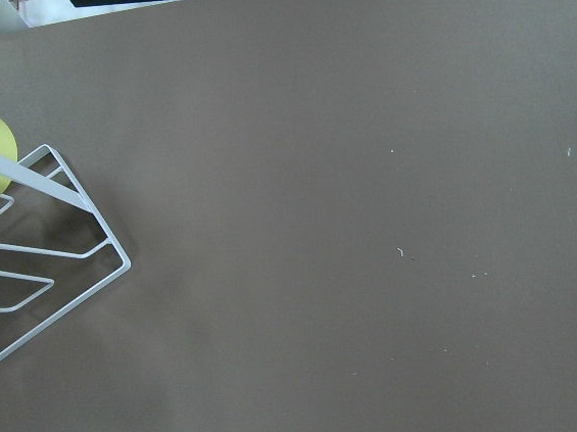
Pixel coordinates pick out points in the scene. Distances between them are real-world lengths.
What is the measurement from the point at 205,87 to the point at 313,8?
0.12m

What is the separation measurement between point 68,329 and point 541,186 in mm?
414

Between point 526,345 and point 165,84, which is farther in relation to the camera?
point 165,84

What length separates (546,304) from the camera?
0.38 m

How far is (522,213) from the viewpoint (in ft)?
1.30

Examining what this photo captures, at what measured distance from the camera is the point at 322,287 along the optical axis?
393mm

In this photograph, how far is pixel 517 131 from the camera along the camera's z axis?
410 millimetres

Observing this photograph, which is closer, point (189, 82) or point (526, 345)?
point (526, 345)

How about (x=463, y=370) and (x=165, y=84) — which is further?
(x=165, y=84)

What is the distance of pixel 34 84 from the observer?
1.434 feet

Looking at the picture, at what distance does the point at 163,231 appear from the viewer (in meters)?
0.41

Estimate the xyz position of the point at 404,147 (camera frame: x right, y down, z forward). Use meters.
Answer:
(0.100, -0.059, 0.411)

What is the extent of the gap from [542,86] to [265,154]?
248mm

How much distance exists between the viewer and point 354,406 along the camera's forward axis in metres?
0.37

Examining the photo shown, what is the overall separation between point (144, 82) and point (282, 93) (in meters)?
0.13

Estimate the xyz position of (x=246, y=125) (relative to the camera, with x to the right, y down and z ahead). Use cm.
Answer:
(-3.7, -8.0, 42.1)

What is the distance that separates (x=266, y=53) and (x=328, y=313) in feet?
0.78

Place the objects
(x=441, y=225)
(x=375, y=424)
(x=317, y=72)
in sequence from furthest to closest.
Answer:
(x=317, y=72), (x=441, y=225), (x=375, y=424)

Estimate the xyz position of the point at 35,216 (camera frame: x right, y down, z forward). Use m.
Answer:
(-0.221, 0.000, 0.412)

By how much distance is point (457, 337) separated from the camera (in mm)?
381

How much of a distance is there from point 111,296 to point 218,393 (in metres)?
0.12

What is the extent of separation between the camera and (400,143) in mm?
412

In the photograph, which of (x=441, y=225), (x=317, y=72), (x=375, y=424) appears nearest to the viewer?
(x=375, y=424)
